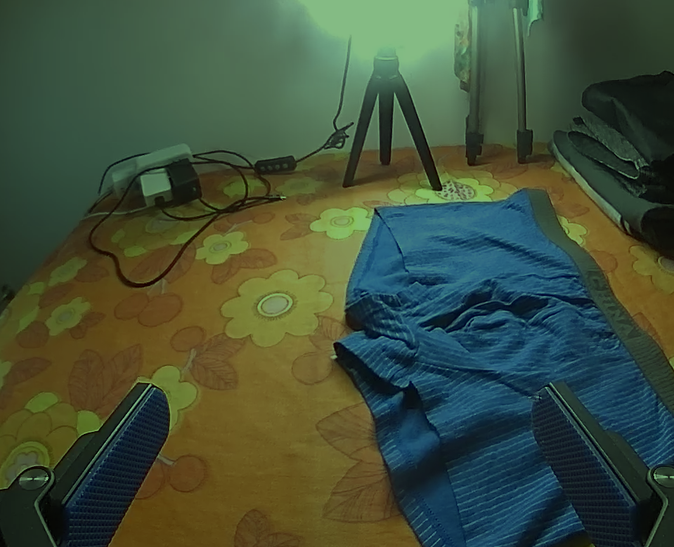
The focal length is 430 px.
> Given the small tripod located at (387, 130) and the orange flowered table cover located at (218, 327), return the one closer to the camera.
orange flowered table cover
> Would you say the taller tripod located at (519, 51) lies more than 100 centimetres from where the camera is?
No.
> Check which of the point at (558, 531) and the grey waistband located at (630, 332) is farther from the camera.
grey waistband located at (630, 332)
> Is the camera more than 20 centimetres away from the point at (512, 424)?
Yes.
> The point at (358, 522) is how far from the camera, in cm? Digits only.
21.9
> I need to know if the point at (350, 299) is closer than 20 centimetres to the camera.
No.
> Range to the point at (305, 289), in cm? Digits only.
40.8
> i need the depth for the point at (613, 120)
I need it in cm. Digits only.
45.1
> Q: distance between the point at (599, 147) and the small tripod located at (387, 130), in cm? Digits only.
29.7
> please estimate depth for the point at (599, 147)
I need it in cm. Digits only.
47.2
